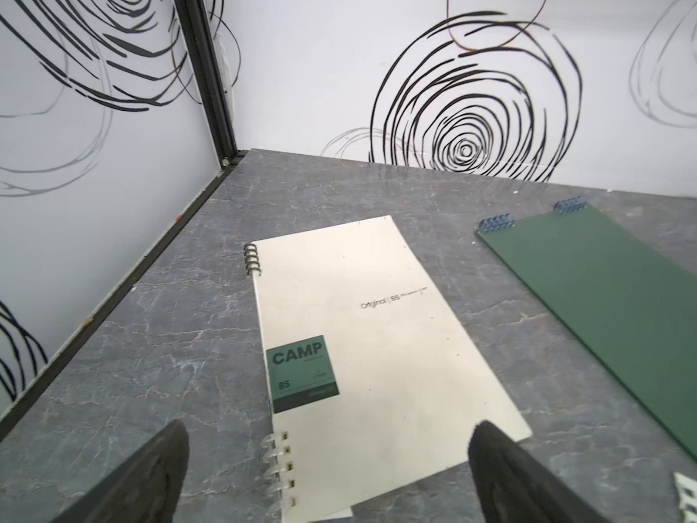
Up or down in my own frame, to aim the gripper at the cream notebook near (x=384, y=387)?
down

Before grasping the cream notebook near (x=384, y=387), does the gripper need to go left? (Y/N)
N

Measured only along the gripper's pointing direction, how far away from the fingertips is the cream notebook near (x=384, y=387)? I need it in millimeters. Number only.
112

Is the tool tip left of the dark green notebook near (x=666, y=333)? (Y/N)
Y

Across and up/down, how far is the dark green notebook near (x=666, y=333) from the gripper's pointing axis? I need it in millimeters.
right by 324 and down by 95

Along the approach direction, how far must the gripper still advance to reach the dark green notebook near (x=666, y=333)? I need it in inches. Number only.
6.3

